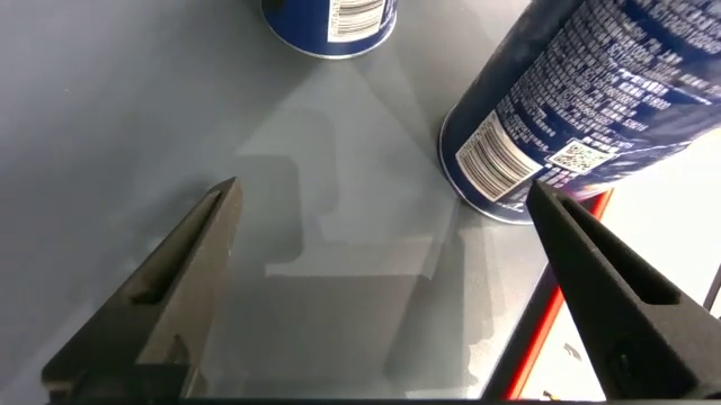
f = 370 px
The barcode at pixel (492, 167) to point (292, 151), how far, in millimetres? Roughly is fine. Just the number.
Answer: 80
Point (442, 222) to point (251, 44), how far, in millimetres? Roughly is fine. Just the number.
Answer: 119
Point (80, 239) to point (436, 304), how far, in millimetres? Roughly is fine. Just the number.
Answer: 135
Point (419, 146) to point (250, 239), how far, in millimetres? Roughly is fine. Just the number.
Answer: 81
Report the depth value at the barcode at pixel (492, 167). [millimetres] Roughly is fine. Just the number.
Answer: 131
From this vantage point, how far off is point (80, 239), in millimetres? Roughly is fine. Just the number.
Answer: 136
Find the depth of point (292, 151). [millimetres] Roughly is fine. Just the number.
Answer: 156
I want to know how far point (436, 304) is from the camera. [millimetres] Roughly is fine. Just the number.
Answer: 141
